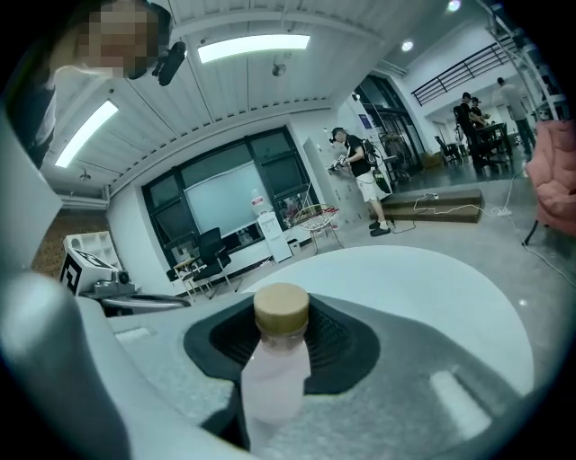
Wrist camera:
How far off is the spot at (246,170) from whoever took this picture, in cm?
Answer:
273.0 cm or so.
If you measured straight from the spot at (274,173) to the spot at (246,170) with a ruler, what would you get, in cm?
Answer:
That's roughly 60.4 cm.
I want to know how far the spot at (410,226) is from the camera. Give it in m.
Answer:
The spot at (410,226) sits about 1.476 m away.
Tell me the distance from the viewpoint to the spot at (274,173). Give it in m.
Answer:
About 2.817 m.
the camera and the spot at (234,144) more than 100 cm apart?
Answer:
Yes
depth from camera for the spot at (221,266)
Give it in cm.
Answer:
Somewhere near 174.7 cm.
